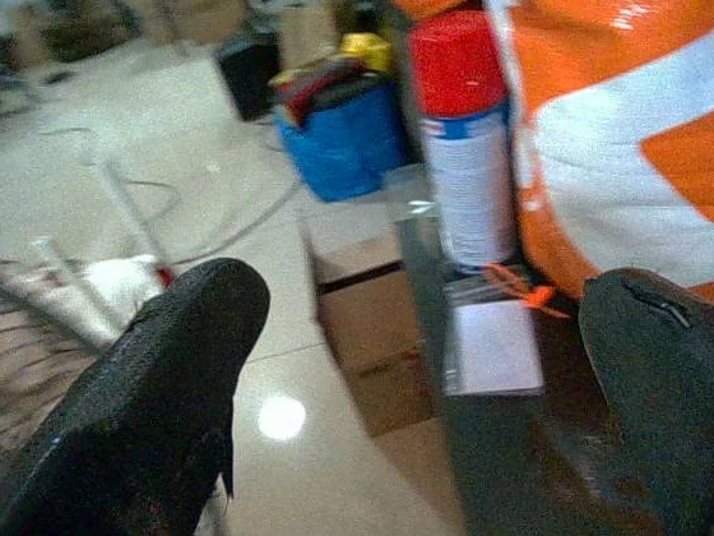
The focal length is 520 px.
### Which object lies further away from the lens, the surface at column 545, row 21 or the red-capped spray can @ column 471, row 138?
The red-capped spray can @ column 471, row 138 is deeper.

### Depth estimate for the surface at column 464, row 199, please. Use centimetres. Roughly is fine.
It's roughly 42 cm from the lens.

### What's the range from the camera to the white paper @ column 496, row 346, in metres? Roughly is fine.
That's 0.38 m.

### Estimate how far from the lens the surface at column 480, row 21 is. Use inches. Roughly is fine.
13 in from the camera.

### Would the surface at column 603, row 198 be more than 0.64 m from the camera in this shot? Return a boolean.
False

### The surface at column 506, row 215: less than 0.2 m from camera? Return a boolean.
False

